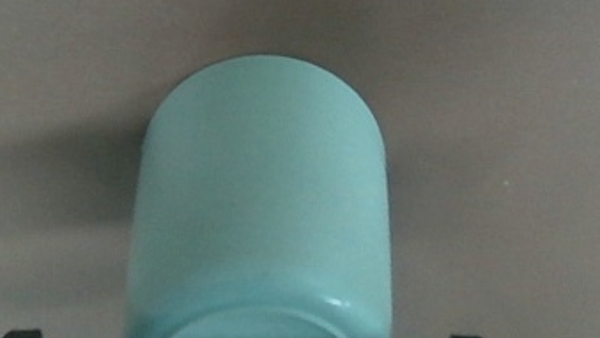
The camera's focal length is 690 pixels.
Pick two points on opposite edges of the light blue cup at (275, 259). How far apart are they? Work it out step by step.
Real size: about 5.8 cm
Edges: (131, 252), (387, 265)
Size in pixels = sqrt((387 - 131)^2 + (265 - 252)^2) = 256 px
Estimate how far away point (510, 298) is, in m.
0.239
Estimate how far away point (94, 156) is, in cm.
20.9
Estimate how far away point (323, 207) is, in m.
0.150
